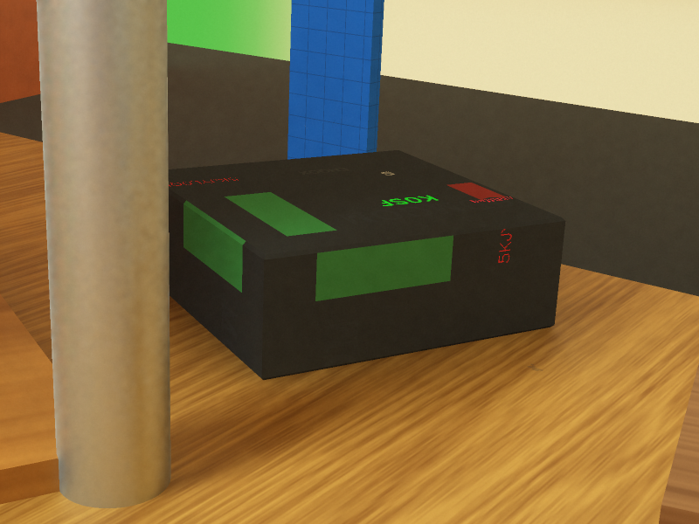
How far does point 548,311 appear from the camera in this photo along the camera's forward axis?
0.280m

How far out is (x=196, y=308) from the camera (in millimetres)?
275

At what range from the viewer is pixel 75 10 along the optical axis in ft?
0.550

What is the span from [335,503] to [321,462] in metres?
0.015

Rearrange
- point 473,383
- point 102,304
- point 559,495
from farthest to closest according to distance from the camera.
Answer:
point 473,383, point 559,495, point 102,304

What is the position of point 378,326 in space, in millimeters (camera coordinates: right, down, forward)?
(7, 14, 256)

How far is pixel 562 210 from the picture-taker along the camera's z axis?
3120 millimetres

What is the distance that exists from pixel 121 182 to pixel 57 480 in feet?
0.186

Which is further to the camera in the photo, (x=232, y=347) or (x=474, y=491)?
(x=232, y=347)

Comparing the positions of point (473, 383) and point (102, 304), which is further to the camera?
point (473, 383)

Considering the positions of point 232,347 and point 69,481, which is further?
point 232,347

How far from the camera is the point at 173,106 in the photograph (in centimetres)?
427.5

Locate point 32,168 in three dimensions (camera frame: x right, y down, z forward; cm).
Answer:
(-11.5, -3.4, 41.2)

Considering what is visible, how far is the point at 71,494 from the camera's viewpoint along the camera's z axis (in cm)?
19.5

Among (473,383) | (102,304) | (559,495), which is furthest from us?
(473,383)

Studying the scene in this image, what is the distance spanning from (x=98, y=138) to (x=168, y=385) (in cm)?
4.7

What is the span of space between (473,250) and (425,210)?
0.062 ft

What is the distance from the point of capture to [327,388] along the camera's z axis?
244 millimetres

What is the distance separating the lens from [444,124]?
4178mm

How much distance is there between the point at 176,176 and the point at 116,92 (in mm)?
124

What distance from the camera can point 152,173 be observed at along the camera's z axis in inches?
7.08

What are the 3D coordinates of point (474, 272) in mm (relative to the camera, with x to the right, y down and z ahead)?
(29, 3, 265)

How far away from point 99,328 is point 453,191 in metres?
0.131
